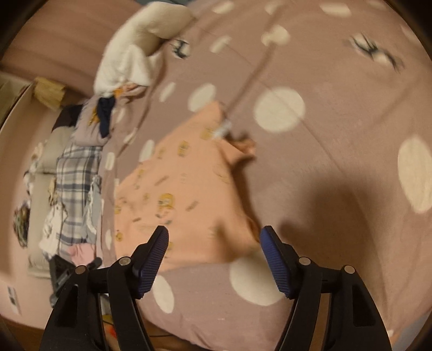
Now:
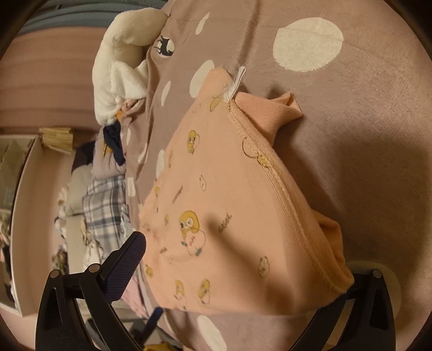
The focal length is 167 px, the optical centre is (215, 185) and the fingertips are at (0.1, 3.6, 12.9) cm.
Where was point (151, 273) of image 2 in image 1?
[121, 238]
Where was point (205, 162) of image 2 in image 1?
[188, 166]
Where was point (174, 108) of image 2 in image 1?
[171, 109]
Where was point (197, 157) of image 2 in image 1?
[184, 160]
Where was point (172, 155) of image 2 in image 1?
[163, 151]
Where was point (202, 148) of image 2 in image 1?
[190, 157]
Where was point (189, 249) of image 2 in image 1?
[161, 220]
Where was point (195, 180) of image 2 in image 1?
[178, 175]
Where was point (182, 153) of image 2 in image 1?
[173, 153]
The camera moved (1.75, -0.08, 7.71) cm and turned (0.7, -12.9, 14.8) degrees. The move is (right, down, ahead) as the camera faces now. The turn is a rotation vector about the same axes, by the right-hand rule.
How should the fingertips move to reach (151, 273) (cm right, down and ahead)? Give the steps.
Match in image 1: (121, 238)
Lens distortion: too large to triangulate
Estimated depth ≈ 25.4 cm
Right of the camera ≈ -11.5 cm
Down from the camera ≈ 15.8 cm
From the fingertips = (right, down, depth) − fingertips = (-11.5, 15.8, 25.4) − (0.1, 3.6, 12.9) = (-11.6, 12.2, 12.5) cm
Between the fingers? no
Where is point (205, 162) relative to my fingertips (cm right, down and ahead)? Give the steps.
Match in image 1: (188, 166)
Lens distortion: small
Without the rotation = (188, 166) rotated by (-0.7, 12.9, -14.8) degrees = (222, 171)
Disparity in x = 222 − 205 = 17 px
Pixels from centre = 222 − 215 = 7 px
Depth = (focal length × move right − pixels from centre × move ahead) / disparity = (167 × 1.75 − 7 × 7.71) / 17 = (292.25 − 53.97) / 17 = 238.28 / 17 = 14.0 cm
Right of the camera = (x − centre x) × depth / focal length = (205 − 215) × 14.0 / 167 = -0.8 cm
Down from the camera = (y − centre y) × depth / focal length = (162 − 185) × 14.0 / 167 = -1.9 cm
From the fingertips = (right, down, depth) − fingertips = (-0.8, -1.9, 14.0) − (0.1, 3.6, 12.9) = (-0.9, -5.5, 1.1) cm
Between the fingers? no
